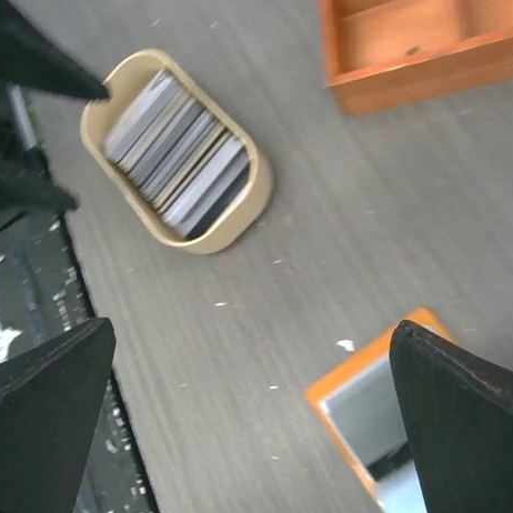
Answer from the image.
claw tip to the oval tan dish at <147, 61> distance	351 millimeters
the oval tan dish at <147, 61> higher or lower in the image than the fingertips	higher
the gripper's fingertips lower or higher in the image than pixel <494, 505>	higher
